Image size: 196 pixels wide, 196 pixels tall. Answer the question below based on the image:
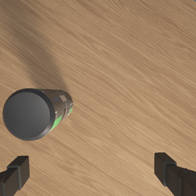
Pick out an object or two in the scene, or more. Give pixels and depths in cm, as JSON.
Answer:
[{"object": "can", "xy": [35, 112], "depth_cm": 13.9}]

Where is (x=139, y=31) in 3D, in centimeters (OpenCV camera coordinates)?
(7.6, -12.1, 27.1)

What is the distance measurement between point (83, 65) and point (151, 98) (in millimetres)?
140

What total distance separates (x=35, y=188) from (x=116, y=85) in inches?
9.97

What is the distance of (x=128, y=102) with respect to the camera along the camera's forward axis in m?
0.276

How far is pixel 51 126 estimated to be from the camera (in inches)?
5.62

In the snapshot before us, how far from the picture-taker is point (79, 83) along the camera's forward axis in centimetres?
27.2

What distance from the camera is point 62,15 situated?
0.266 metres

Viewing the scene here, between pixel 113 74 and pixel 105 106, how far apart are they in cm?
6.0

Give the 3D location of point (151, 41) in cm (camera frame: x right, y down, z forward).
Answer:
(9.7, -10.4, 27.2)

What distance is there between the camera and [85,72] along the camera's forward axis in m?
0.271

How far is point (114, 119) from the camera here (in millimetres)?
277

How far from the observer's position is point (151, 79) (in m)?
0.275

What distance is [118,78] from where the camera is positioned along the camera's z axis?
0.273 m

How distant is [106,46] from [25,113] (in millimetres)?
192
